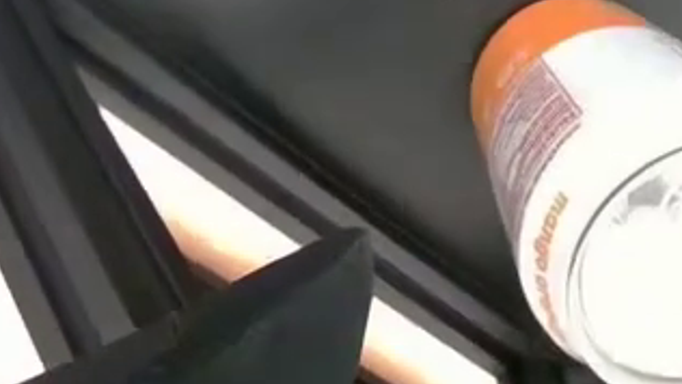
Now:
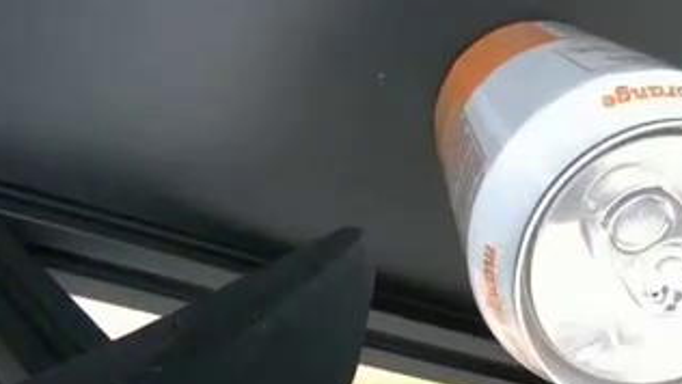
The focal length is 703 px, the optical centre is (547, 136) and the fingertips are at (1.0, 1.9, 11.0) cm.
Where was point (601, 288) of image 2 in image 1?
[652, 275]
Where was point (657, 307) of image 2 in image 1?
out of view
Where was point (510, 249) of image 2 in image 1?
[586, 210]
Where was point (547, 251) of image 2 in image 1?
[612, 229]
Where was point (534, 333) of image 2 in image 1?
[574, 307]
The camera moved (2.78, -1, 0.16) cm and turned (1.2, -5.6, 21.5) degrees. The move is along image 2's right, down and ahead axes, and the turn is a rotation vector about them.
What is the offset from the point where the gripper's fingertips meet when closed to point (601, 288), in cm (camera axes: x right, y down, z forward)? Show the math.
Same point in image 1: (652, 275)
Lens distortion: small
Without the rotation = (652, 275) rotated by (-1.2, 5.6, -21.5) degrees = (771, 231)
Shift in x = 771 - 601 = 170 px
Pixels from centre = 771 - 547 = 224 px
Depth = (focal length * move right - pixels from centre * move ahead) / shift = (703 * 2.78 - 224 * 0.16) / 170 = (1954.34 - 35.84) / 170 = 1918.5 / 170 = 11.3 cm
Right of the camera = (x - centre x) * depth / focal length = (601 - 547) * 11.3 / 703 = 0.9 cm
Down from the camera = (y - centre y) * depth / focal length = (288 - 136) * 11.3 / 703 = 2.4 cm
From the fingertips = (right, down, depth) - fingertips = (0.9, 2.4, 11.3) - (1.0, 1.9, 11.0) = (-0.1, 0.5, 0.3) cm
Between the fingers? yes
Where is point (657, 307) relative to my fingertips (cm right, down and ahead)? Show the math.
Same point in image 1: out of view, so can't triangulate
Depth by eye: about 11.8 cm
Right of the camera = (x - centre x) * depth / focal length = (657 - 547) * 11.8 / 703 = 1.8 cm
Down from the camera = (y - centre y) * depth / focal length = (307 - 136) * 11.8 / 703 = 2.9 cm
From the fingertips = (right, down, depth) - fingertips = (1.8, 2.9, 11.8) - (1.0, 1.9, 11.0) = (0.8, 1.0, 0.8) cm
Between the fingers? maybe
